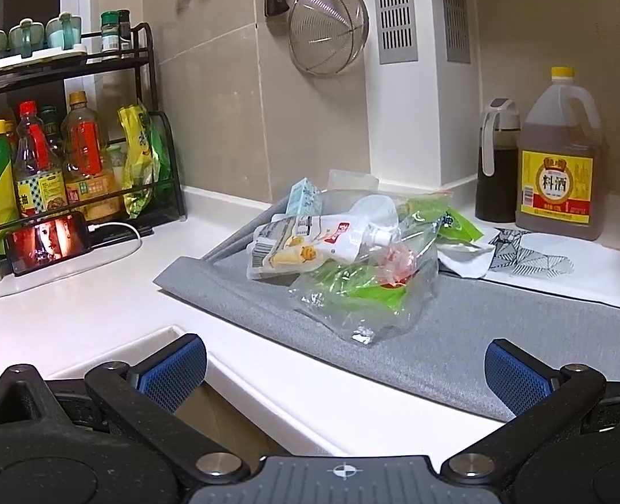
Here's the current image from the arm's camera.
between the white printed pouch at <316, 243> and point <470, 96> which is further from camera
point <470, 96>
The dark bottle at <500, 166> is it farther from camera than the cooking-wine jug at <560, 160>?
yes
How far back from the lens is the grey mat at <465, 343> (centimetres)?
approximately 31.3 cm
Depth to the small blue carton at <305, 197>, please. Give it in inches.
approximately 22.8 in
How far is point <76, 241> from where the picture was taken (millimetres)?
approximately 683 mm
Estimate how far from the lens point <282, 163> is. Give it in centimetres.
approximately 61.8 cm
